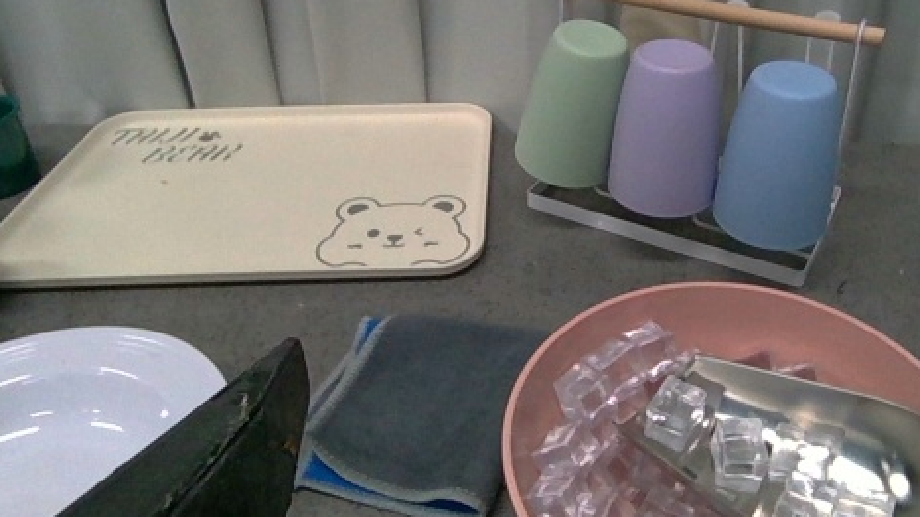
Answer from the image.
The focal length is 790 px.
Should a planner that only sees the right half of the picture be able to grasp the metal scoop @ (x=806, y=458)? yes
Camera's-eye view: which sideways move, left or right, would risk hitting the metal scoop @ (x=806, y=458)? right
